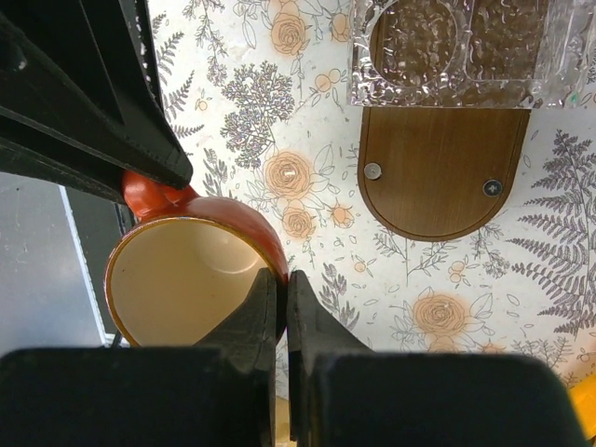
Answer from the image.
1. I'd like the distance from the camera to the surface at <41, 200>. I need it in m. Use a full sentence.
The surface at <41, 200> has a depth from the camera of 0.415 m.
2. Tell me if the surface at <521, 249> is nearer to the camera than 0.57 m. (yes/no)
yes
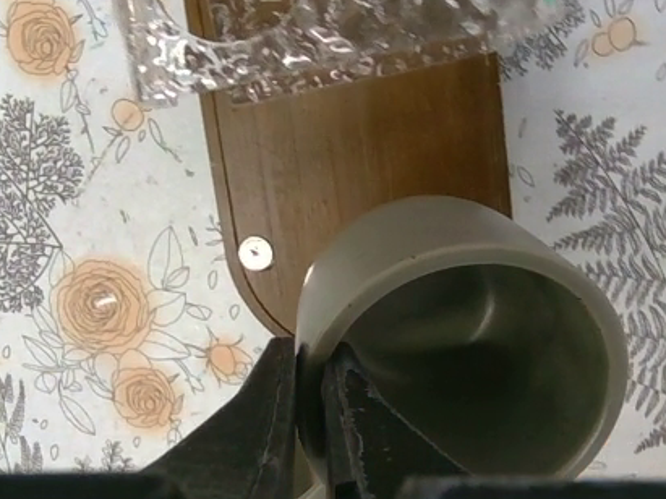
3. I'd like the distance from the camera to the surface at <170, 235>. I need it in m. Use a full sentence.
The surface at <170, 235> has a depth from the camera of 0.275 m.
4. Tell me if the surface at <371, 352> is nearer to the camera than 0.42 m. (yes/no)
yes
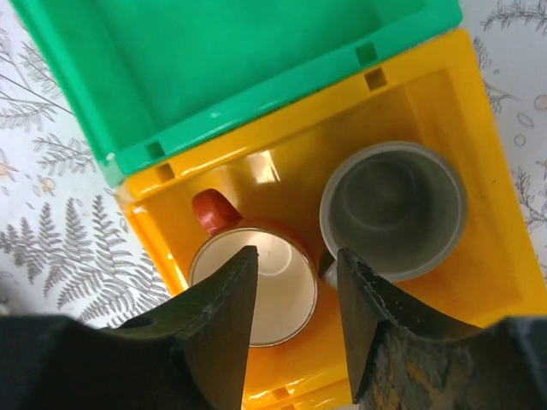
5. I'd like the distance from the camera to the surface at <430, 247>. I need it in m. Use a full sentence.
The surface at <430, 247> has a depth from the camera of 0.170 m.
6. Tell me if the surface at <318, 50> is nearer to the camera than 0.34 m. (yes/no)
yes
